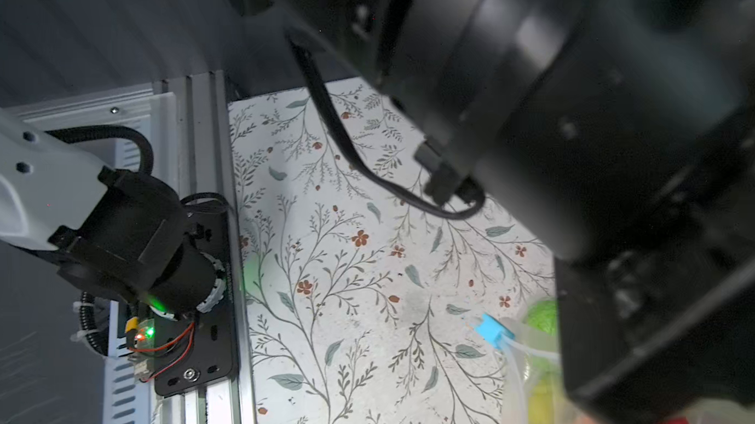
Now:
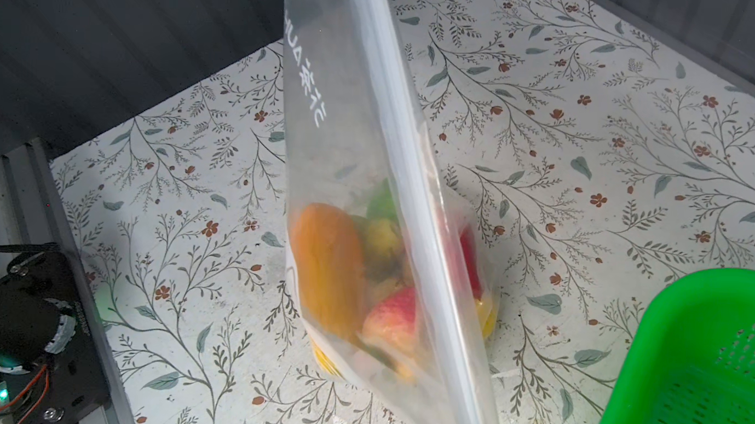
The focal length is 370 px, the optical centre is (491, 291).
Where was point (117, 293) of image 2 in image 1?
[264, 269]
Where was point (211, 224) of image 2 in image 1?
[361, 234]
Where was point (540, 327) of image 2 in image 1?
out of view
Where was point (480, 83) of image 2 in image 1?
hidden
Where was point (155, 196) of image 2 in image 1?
[316, 180]
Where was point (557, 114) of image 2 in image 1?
hidden
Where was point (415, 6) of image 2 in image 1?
hidden
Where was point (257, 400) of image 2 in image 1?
out of view
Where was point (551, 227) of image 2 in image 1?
hidden
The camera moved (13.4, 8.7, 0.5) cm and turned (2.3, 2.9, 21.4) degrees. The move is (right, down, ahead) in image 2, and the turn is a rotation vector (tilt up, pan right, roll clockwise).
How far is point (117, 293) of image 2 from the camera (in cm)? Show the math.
Same point in image 1: (264, 269)
Lens distortion: small
Corrected for the turn = (264, 269) rotated by (-2.3, -2.9, -21.4) degrees = (248, 374)
Shift in x = 248 - 117 = 131 px
Pixels from centre = 248 - 491 = -243 px
Depth = (focal length * move right - pixels from centre * move ahead) / shift = (370 * 13.4 - (-243) * 0.5) / 131 = (4958 - (-121.5)) / 131 = 5079.5 / 131 = 38.8 cm
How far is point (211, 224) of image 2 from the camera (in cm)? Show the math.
Same point in image 1: (361, 234)
Lens distortion: small
Corrected for the turn = (361, 234) rotated by (-2.3, -2.9, -21.4) degrees = (331, 303)
Shift in x = 331 - 211 = 120 px
Pixels from centre = 331 - 491 = -160 px
Depth = (focal length * move right - pixels from centre * move ahead) / shift = (370 * 13.4 - (-160) * 0.5) / 120 = (4958 - (-80)) / 120 = 5038 / 120 = 42.0 cm
